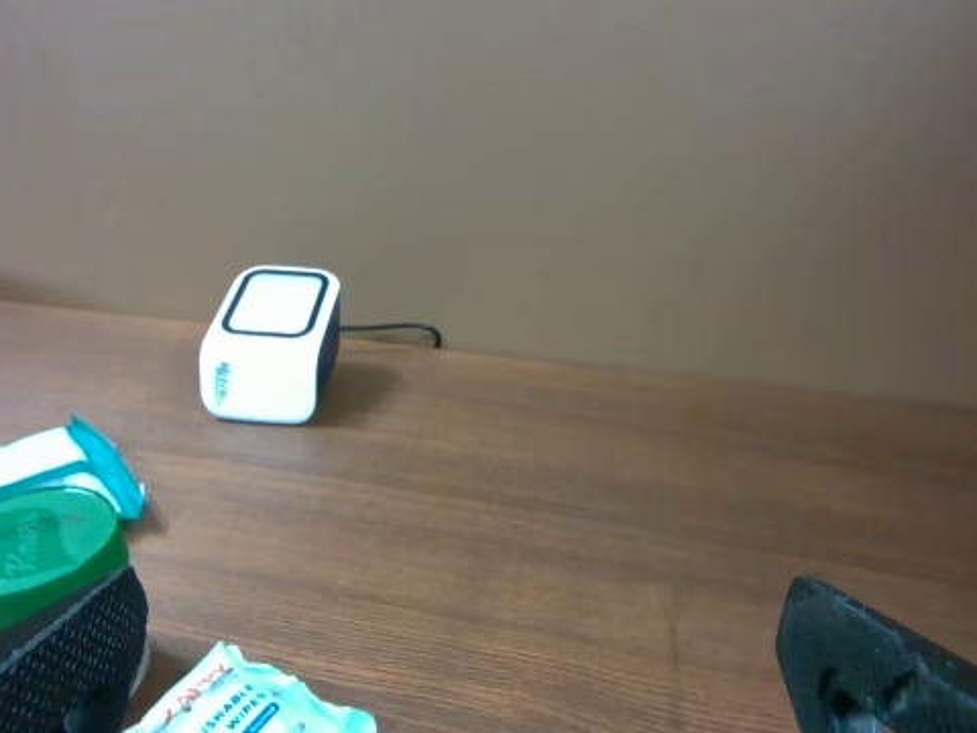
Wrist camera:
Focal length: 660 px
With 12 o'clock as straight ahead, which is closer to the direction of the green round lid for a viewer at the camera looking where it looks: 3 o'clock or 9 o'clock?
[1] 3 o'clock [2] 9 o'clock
[2] 9 o'clock
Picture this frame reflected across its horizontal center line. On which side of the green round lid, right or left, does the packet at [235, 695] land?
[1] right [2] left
[1] right
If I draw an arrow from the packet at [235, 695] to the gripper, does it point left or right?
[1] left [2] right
[2] right
